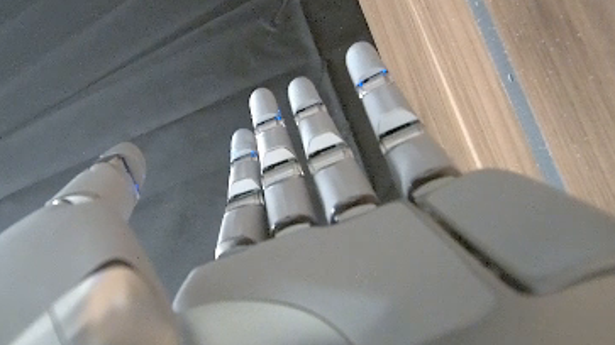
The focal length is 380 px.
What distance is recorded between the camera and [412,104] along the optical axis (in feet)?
1.52

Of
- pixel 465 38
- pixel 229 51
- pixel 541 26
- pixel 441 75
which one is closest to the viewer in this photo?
pixel 541 26

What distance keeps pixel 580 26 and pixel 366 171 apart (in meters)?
0.34

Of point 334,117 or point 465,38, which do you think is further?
point 334,117

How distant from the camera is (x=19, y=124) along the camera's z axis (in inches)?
20.70

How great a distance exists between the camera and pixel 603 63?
186 mm

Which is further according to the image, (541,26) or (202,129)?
(202,129)

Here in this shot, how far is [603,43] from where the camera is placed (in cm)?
18.1

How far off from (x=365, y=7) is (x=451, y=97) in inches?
7.82

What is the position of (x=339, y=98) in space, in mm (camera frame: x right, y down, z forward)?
(39, -91, 517)

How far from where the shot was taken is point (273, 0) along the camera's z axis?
51.3 cm

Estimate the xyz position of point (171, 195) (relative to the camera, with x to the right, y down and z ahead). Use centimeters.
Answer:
(-19.7, 3.1, 52.1)

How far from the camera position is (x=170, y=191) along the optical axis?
20.53 inches

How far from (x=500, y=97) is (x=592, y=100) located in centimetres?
7.5

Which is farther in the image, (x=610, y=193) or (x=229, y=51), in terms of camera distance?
(x=229, y=51)

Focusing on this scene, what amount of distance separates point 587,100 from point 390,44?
10.74 inches

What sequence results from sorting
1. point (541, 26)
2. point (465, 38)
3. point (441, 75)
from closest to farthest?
point (541, 26)
point (465, 38)
point (441, 75)

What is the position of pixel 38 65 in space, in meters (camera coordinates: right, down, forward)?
(-0.434, -0.158, 0.524)

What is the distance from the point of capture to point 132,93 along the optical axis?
1.707 ft

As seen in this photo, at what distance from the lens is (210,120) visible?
519 mm

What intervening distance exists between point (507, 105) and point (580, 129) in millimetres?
58

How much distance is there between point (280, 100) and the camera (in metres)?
0.52

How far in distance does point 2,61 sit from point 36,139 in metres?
0.14
